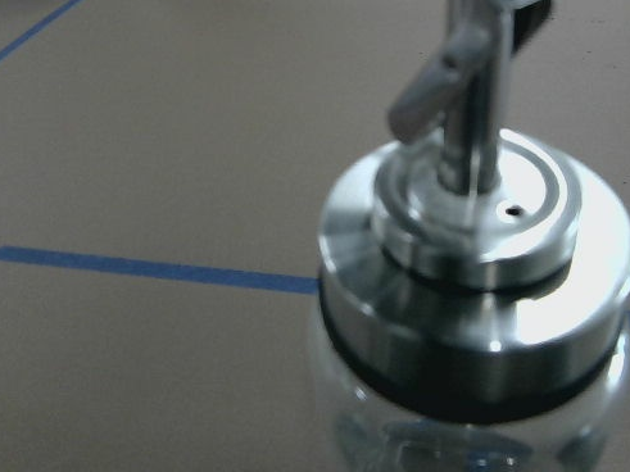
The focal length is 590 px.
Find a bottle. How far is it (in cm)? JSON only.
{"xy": [470, 334], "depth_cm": 8.2}
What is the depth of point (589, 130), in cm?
39.9
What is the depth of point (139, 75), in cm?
45.8
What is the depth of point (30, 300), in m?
0.29
